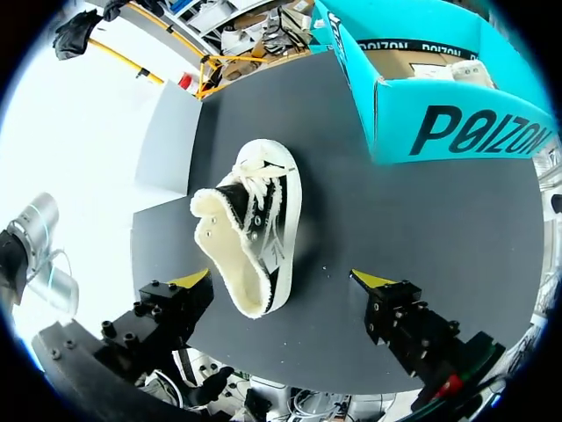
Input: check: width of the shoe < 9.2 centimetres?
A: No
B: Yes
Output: A
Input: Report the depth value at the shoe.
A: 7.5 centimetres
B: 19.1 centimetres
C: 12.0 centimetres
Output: B
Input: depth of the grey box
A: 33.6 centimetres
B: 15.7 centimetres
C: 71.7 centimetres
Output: A
